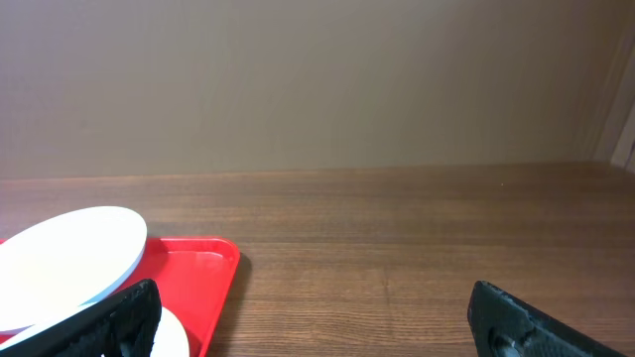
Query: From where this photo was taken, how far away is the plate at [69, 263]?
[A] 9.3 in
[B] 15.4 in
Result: [B]
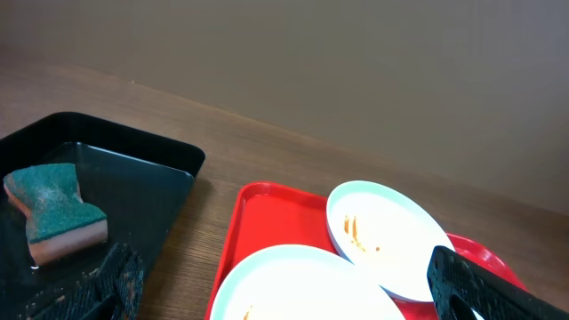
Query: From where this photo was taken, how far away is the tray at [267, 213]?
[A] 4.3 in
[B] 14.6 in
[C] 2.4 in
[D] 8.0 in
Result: [B]
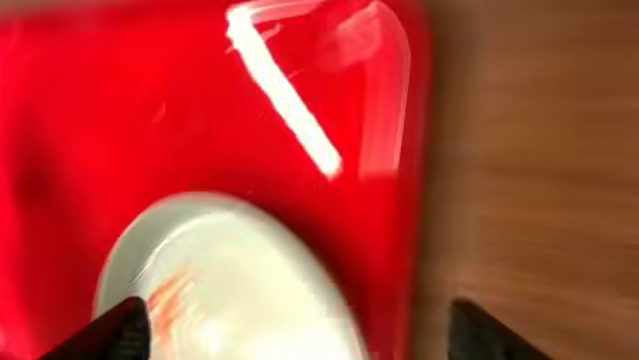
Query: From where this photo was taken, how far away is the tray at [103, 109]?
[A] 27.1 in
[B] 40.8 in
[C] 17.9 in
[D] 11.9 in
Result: [D]
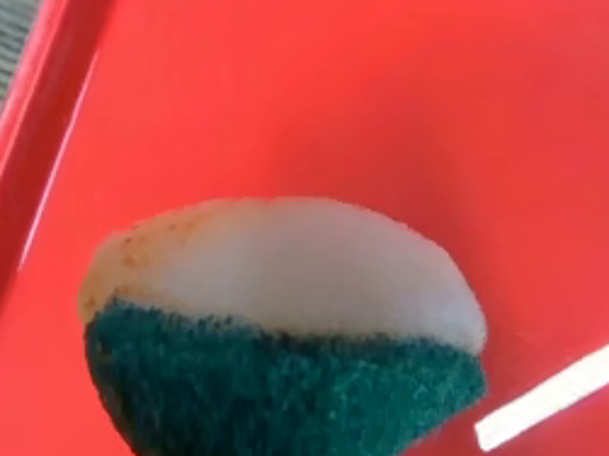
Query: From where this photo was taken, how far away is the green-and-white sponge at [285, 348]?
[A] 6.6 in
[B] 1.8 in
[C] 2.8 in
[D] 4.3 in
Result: [C]
